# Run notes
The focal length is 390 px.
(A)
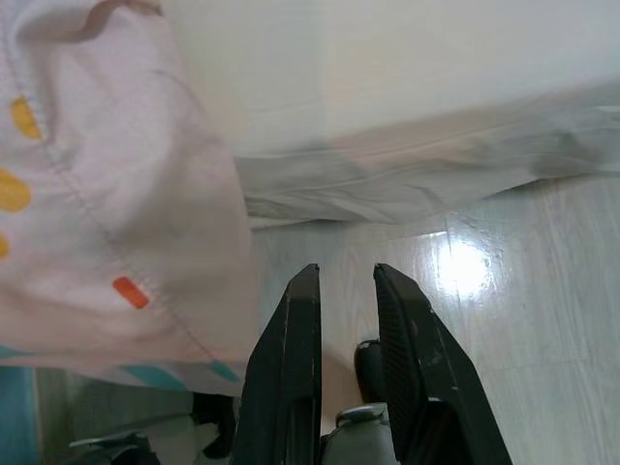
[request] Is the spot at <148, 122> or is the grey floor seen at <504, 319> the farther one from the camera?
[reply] The grey floor seen at <504, 319>.
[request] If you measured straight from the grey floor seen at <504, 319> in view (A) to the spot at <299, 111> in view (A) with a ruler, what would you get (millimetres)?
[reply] 515 mm.
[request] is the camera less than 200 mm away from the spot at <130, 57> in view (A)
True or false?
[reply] True.
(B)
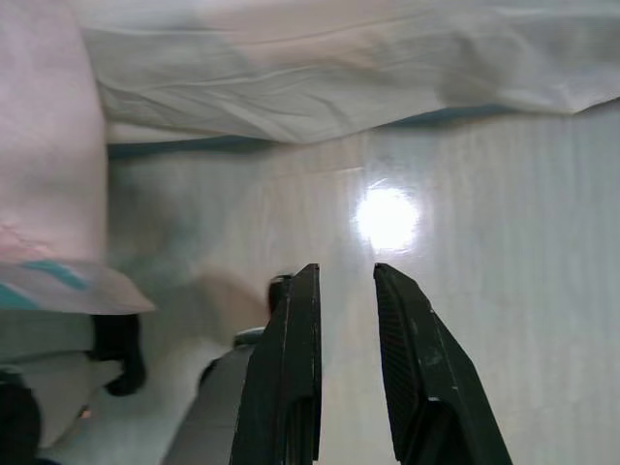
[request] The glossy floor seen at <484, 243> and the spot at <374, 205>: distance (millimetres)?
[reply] 184 mm.
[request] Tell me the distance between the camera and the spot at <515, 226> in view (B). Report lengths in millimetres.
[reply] 615 mm.
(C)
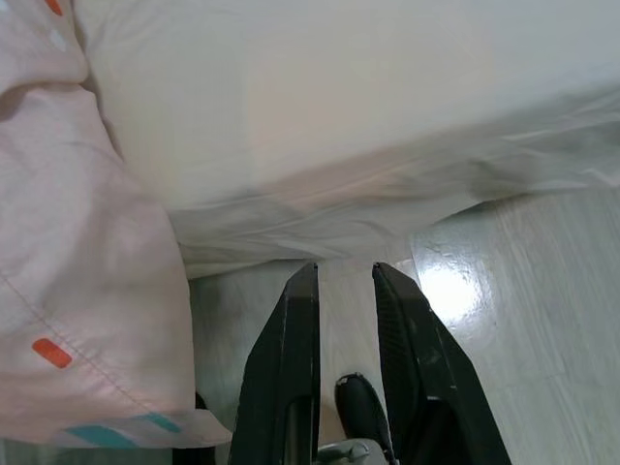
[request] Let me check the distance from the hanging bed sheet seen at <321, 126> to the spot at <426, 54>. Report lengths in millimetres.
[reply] 71 mm.
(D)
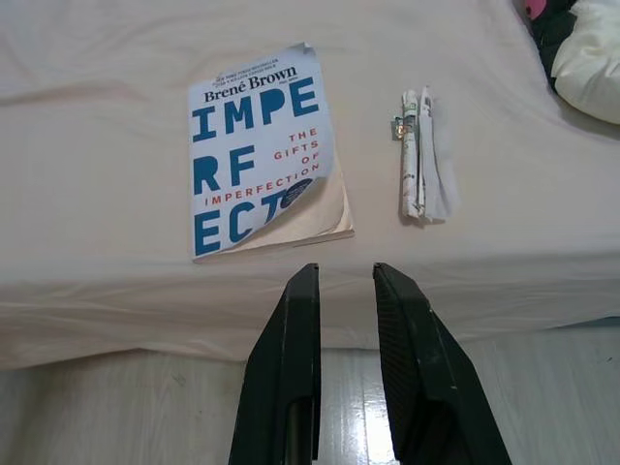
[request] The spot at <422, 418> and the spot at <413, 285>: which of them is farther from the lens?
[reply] The spot at <413, 285>.
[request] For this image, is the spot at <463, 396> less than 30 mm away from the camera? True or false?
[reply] False.
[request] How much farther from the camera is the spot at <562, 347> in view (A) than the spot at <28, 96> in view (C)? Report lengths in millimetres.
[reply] 411 mm.
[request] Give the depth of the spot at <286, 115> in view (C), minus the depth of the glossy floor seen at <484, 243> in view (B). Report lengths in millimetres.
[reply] -397 mm.
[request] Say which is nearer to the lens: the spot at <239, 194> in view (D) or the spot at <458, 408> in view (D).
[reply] The spot at <458, 408> in view (D).
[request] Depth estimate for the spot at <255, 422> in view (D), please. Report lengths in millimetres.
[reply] 63 mm.
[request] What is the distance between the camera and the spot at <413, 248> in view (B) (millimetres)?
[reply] 607 mm.
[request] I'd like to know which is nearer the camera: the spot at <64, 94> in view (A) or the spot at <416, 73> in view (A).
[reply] The spot at <64, 94> in view (A).
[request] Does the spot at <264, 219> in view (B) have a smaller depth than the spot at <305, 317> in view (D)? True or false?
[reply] False.
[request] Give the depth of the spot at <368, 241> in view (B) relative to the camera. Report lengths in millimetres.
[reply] 610 mm.
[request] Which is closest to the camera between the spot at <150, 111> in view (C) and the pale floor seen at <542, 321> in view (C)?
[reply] The spot at <150, 111> in view (C).
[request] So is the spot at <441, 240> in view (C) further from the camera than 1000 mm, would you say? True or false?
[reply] False.
